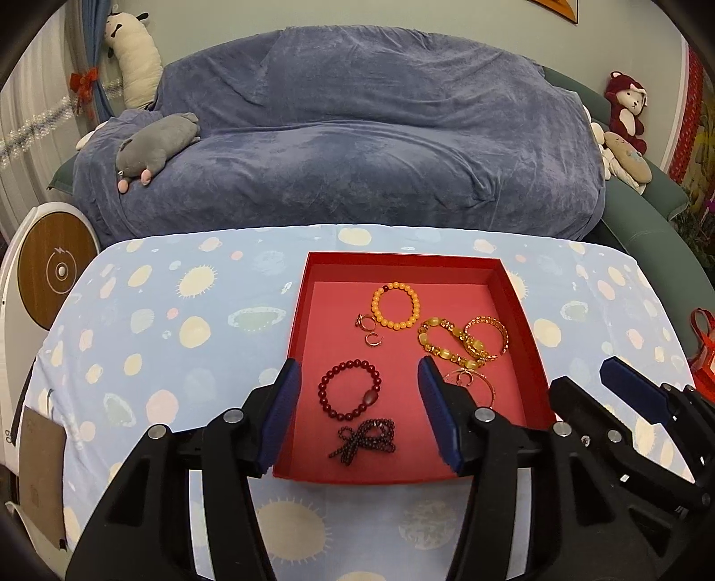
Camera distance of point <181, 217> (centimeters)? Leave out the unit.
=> 77.6
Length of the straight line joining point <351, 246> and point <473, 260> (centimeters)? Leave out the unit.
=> 17.4
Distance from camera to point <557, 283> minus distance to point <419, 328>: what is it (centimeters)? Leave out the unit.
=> 5.8
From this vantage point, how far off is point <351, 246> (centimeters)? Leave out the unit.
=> 40.1
